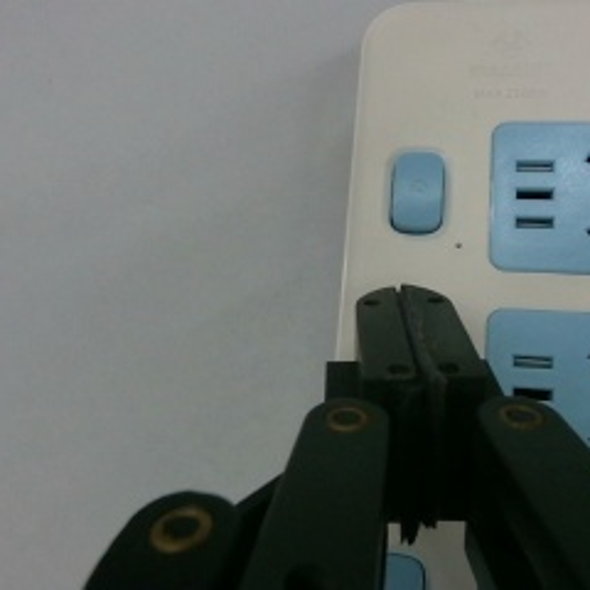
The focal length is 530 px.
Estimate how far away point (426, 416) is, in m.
0.074
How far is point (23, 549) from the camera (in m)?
0.145
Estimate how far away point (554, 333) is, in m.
0.107
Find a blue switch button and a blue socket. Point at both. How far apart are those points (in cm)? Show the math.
Blue switch button: pixel (419, 192), depth ≈ 11.6 cm
Blue socket: pixel (576, 397), depth ≈ 10.4 cm
Difference in the image plane ≈ 5.2 cm
Depth difference = 11.6 - 10.4 = 1.2 cm
Straight-line distance = √(difference in the image plane² + depth difference²) = √(5.2² + 1.2²) = 5.3 cm
